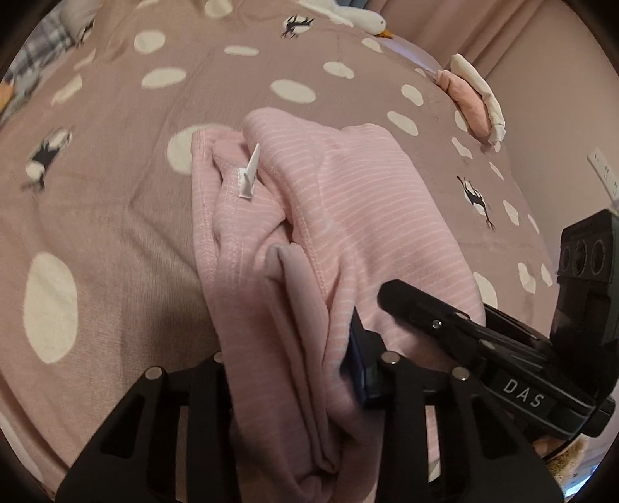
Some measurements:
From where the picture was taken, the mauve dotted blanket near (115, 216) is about 12.0 centimetres away.
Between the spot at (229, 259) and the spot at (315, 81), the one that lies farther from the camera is the spot at (315, 81).
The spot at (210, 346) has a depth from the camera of 11.1 centimetres.
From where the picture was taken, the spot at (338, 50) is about 38.3 centimetres away.
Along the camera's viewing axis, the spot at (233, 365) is 7.6 centimetres out.
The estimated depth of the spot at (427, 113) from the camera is 43.6 centimetres.
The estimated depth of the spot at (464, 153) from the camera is 41.2 centimetres.
